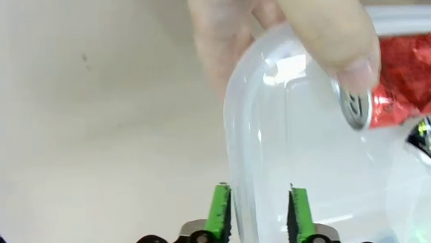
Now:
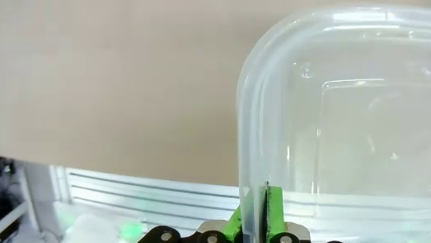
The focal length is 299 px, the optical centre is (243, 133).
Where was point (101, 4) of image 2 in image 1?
[130, 191]
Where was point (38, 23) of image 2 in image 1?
[67, 214]
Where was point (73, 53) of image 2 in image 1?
[120, 229]
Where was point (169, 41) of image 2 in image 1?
[207, 203]
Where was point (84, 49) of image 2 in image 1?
[129, 224]
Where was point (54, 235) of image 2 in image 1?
out of view
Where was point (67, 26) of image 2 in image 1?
[101, 212]
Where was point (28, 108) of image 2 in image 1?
out of view
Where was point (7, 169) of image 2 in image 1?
out of view
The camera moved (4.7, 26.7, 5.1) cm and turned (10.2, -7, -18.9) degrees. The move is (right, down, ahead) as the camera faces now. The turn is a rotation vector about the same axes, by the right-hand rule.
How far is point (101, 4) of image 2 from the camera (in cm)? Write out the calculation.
Match in image 1: (130, 191)
Lens distortion: too large to triangulate
Estimated depth ≈ 33.5 cm
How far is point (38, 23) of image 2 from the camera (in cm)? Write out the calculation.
Match in image 1: (67, 214)
Lens distortion: too large to triangulate
Estimated depth ≈ 34.7 cm
